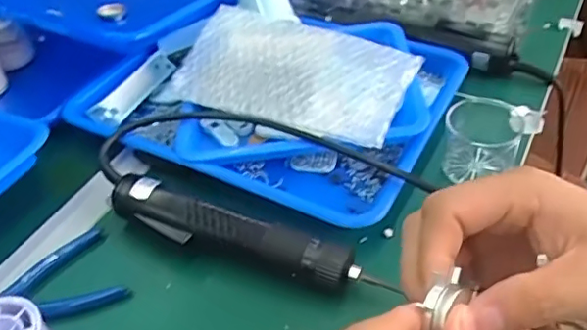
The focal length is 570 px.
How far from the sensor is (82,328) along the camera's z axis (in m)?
0.42

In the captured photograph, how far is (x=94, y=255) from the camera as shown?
461mm

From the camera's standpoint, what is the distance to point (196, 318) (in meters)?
0.41

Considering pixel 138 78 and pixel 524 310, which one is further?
pixel 138 78

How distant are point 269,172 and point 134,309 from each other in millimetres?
164

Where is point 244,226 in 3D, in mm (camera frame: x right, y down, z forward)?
(-37, 46, 429)

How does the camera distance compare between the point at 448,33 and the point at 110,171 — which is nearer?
the point at 110,171

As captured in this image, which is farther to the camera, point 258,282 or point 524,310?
point 258,282

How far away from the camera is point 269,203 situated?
1.506ft

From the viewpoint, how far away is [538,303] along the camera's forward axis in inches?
9.78

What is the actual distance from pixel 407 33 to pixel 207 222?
0.31 meters

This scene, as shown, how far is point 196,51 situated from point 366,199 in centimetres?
23.0

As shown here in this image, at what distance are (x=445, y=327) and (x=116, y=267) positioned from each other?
0.29 m

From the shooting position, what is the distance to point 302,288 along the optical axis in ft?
1.33

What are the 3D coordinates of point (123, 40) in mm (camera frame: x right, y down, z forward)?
(-162, -119, 543)

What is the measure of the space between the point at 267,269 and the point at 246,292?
0.02m

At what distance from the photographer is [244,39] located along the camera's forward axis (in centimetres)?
56.5

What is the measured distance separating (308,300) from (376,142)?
0.463 feet

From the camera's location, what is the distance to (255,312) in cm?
40.6

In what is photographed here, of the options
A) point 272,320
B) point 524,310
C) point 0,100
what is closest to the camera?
point 524,310

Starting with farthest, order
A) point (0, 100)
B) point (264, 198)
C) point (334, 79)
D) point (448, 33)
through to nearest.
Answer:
point (0, 100), point (448, 33), point (334, 79), point (264, 198)

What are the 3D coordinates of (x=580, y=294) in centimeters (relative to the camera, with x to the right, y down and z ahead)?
(12.3, 5.5, 24.6)

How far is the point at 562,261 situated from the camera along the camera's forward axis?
25.6 centimetres
